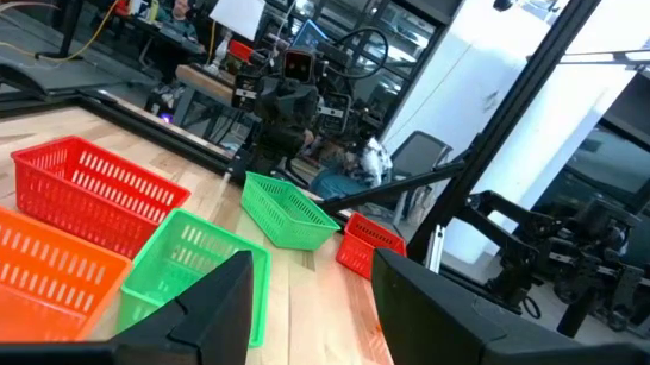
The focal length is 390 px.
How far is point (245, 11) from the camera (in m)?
2.002
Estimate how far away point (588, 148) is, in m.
4.438
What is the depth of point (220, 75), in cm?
215.9
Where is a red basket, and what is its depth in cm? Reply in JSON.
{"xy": [75, 168], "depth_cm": 45.3}
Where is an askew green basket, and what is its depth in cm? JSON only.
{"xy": [298, 226], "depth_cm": 57.5}
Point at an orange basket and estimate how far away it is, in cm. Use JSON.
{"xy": [1, 279], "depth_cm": 28.2}
